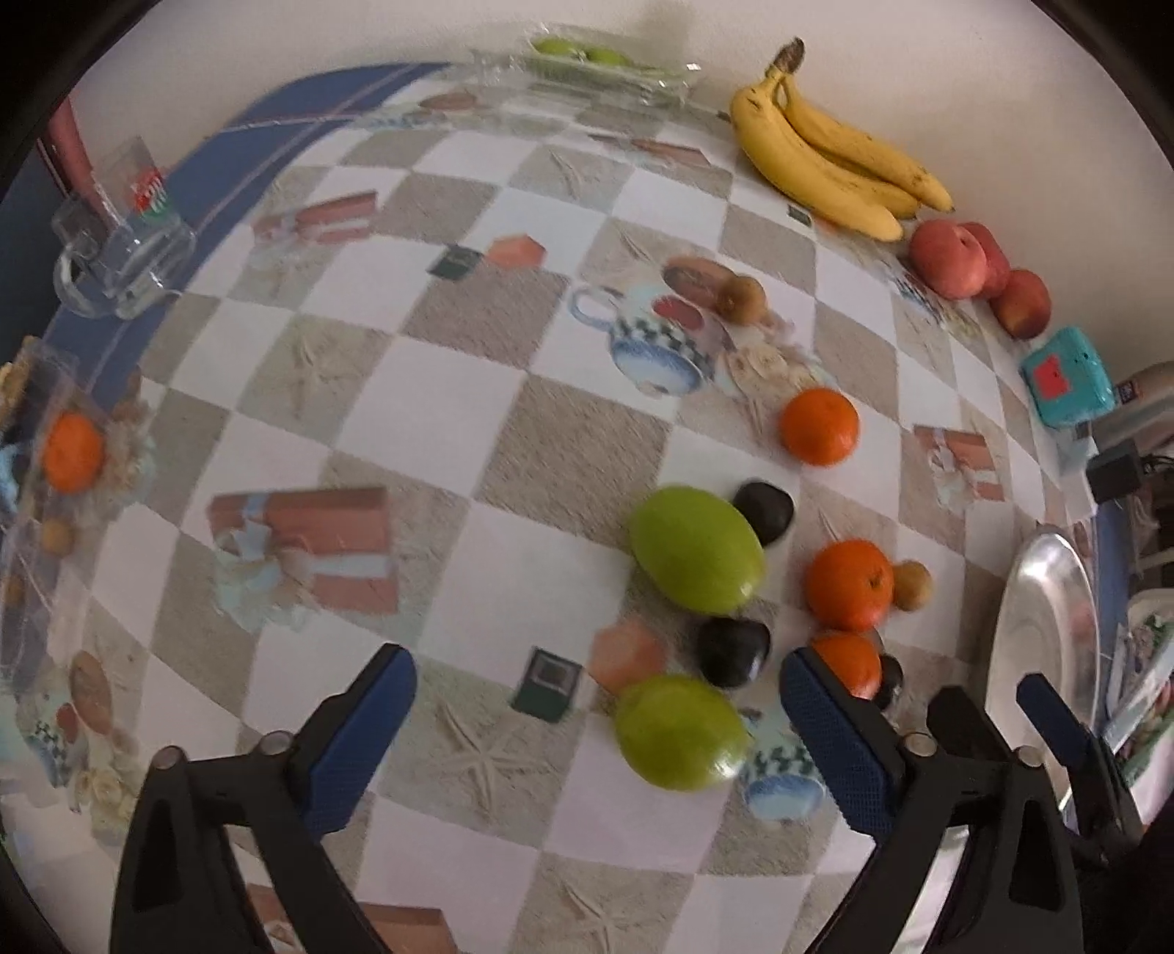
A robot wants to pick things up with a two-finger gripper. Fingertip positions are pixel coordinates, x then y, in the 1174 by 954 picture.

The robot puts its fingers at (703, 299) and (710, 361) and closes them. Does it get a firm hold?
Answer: No

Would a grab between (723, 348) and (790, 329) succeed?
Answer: No

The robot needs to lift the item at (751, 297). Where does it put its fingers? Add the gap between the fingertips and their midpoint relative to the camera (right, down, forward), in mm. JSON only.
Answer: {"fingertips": [[699, 284], [775, 334]], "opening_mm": 47, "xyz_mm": [73, -106, 205]}

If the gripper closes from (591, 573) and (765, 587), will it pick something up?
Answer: Yes

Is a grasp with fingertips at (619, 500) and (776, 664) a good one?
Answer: Yes

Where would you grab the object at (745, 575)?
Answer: [[631, 643], [757, 511]]

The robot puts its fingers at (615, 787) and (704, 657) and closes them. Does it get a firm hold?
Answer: Yes

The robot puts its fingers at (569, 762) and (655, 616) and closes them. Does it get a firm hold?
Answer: No

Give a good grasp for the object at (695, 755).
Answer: [[618, 793], [713, 658]]

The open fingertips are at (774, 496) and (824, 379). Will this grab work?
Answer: Yes

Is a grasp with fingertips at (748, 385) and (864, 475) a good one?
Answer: Yes

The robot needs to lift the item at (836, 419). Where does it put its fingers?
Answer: [[772, 386], [843, 487]]

